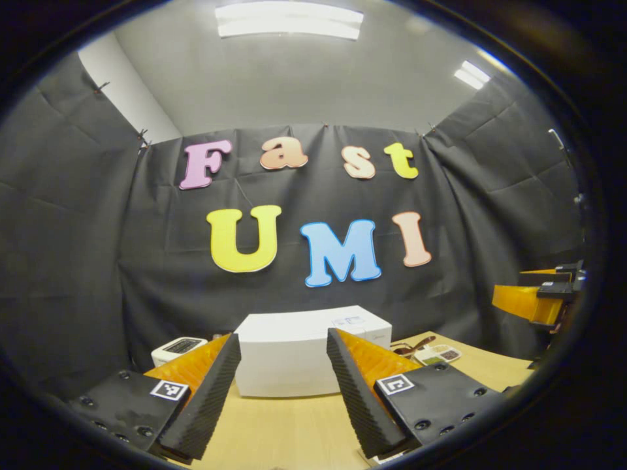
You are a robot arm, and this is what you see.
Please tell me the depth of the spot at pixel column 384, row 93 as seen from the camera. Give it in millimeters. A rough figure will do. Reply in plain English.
That's 1744 millimeters.
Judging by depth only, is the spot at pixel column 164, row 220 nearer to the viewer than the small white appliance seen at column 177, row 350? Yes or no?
no
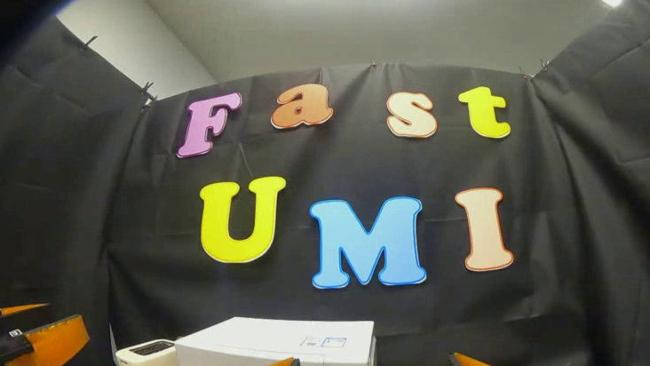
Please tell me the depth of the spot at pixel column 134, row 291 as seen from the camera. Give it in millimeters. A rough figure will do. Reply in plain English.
That's 872 millimeters.
